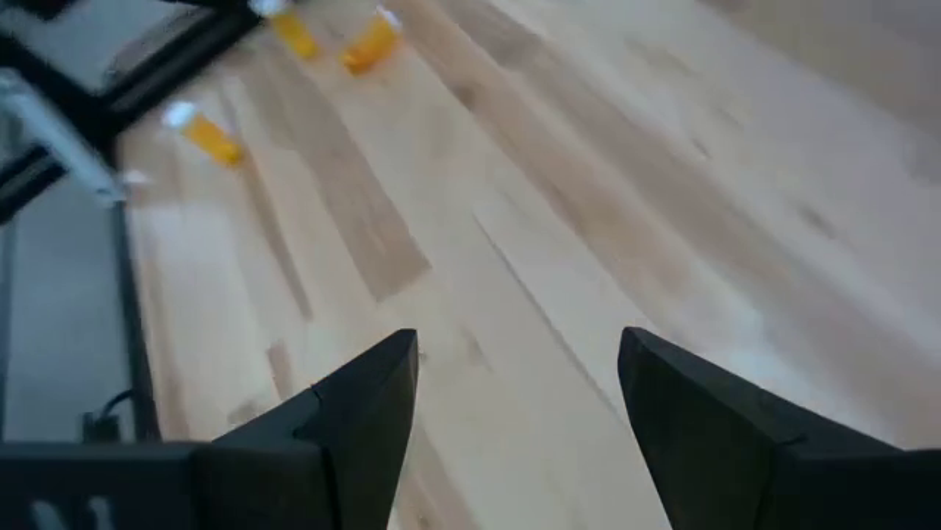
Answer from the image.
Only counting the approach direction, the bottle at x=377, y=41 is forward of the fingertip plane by 14.8 inches.
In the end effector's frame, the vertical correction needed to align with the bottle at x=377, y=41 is 3.8 inches up.
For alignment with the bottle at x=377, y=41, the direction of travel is left.
